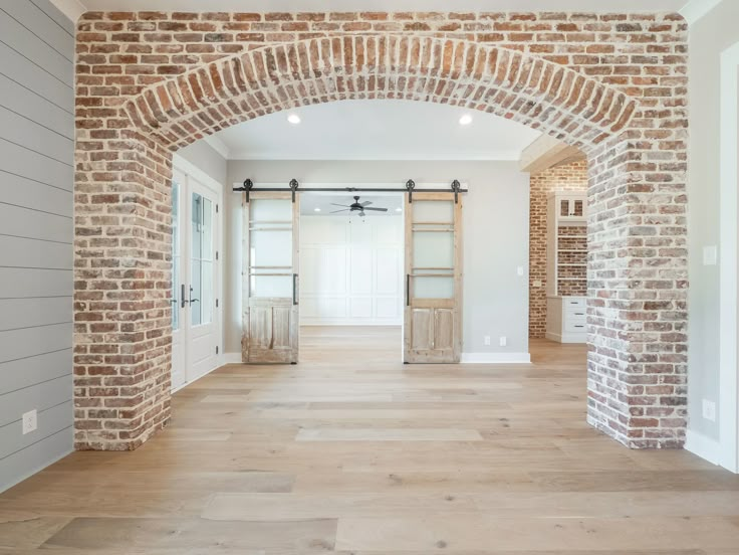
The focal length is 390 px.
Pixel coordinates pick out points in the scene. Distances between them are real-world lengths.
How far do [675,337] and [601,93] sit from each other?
67.3 inches

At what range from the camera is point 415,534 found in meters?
1.76

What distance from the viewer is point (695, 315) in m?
2.56

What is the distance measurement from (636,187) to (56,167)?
3.77 m

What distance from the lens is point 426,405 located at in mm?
3541

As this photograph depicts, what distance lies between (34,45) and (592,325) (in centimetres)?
412

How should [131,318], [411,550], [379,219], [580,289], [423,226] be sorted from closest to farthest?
[411,550] < [131,318] < [423,226] < [580,289] < [379,219]

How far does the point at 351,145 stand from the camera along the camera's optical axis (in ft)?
16.9

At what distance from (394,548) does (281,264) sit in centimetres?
420

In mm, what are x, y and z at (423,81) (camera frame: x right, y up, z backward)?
(383, 1393, -2795)

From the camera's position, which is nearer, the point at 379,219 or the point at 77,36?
the point at 77,36

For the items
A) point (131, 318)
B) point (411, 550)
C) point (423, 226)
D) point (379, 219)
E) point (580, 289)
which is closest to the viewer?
point (411, 550)

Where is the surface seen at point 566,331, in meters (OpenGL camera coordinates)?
(3.52, -0.96, -6.98)

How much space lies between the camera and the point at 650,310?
2621 mm

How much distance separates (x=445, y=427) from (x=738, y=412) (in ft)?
5.76

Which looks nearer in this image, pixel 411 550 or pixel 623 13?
pixel 411 550

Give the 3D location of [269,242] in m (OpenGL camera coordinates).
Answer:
(-1.39, 0.48, -5.43)

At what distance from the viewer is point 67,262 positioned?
2551 mm

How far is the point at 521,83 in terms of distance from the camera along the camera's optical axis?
266 centimetres

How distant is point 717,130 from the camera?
2.43 metres

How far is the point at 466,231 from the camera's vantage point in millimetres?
5438

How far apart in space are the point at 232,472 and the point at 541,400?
2.80 meters

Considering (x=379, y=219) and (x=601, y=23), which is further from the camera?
(x=379, y=219)
